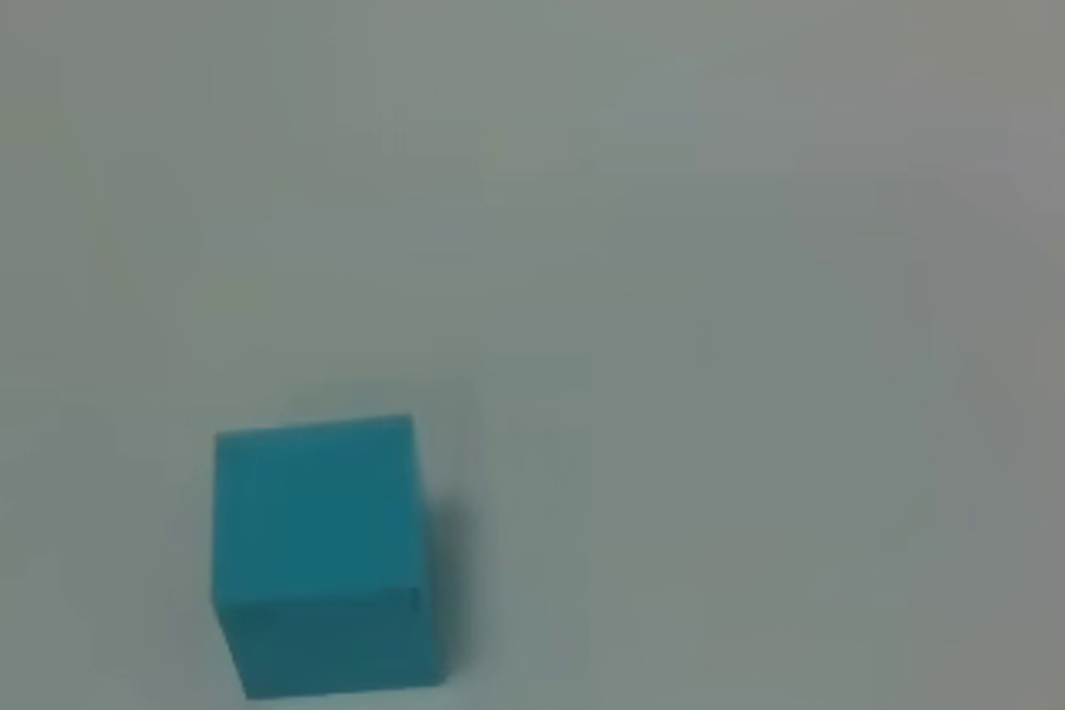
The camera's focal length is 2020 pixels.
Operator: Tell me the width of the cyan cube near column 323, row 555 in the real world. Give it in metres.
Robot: Maybe 0.041m.
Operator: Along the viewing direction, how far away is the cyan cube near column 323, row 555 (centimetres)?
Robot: Roughly 38.6cm.
